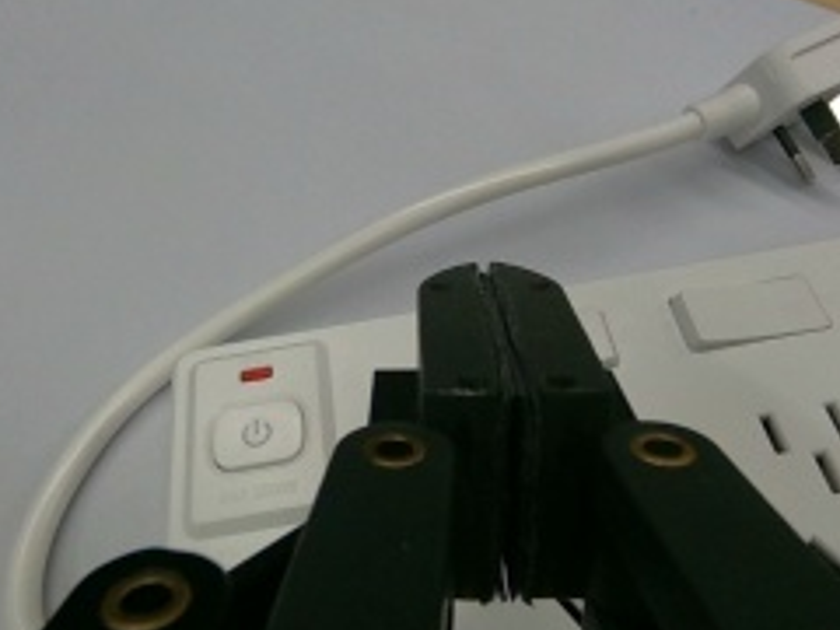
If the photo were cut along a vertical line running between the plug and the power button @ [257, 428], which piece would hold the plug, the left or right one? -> Right.
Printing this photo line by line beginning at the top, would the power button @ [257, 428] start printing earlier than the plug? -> No.
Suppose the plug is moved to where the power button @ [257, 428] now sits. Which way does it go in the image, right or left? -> Left.
